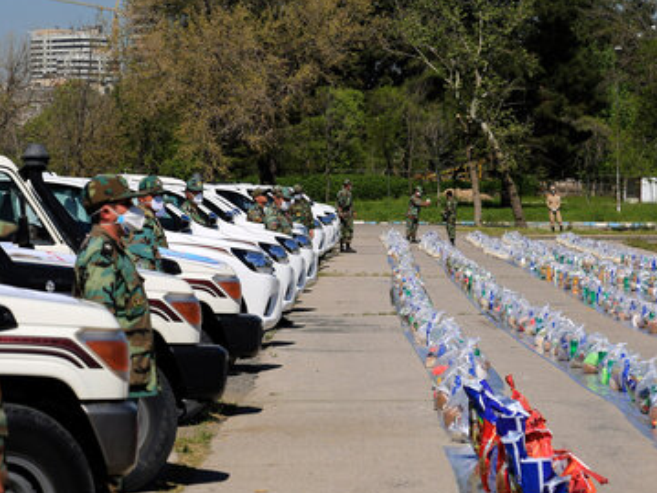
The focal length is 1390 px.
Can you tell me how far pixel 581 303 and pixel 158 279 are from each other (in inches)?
572

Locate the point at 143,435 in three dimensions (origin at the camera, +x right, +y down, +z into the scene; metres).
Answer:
(-1.10, 1.13, 8.37)

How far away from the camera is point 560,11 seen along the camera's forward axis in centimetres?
7249

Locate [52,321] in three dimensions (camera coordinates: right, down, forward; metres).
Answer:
(-1.29, 0.35, 6.55)

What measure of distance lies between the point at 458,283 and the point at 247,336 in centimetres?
1506

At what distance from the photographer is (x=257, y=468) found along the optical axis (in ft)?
32.3

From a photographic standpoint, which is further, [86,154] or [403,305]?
[86,154]

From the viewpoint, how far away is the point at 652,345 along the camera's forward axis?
17148 mm

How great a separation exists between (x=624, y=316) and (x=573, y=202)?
5781 centimetres

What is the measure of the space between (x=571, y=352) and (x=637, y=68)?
139 ft

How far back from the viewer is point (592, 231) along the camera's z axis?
52846mm

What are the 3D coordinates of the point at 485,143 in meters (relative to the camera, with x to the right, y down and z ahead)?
(6.66, -4.33, 58.59)

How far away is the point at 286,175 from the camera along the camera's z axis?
75752mm

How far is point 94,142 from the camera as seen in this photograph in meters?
48.7

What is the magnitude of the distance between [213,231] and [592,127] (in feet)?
190

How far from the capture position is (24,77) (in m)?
47.3

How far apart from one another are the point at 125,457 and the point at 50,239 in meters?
4.37

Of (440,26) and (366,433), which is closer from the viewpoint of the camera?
(366,433)

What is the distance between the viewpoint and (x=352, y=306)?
22.8m

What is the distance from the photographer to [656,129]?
55.6 meters

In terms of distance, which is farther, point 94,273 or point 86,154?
point 86,154

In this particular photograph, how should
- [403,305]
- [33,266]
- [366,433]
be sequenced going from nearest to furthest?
1. [33,266]
2. [366,433]
3. [403,305]

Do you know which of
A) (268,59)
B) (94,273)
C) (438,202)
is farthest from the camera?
(438,202)
